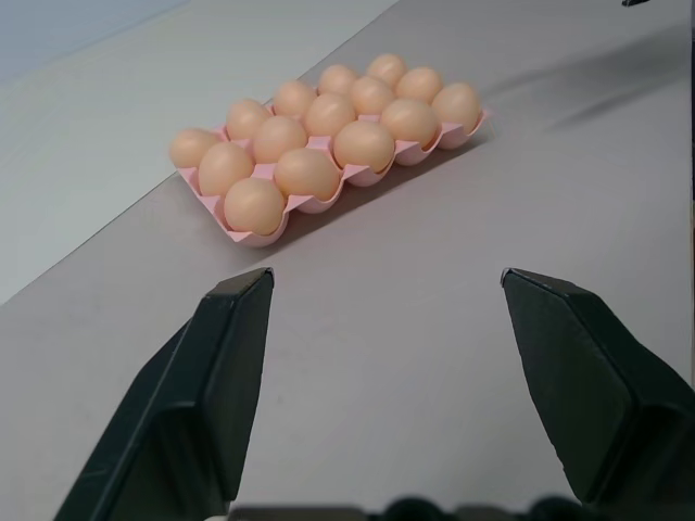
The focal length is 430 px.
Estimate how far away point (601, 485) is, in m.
0.068
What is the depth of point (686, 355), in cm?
20.0
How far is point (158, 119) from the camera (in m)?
0.431
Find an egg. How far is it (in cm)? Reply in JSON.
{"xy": [307, 170], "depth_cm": 27.6}
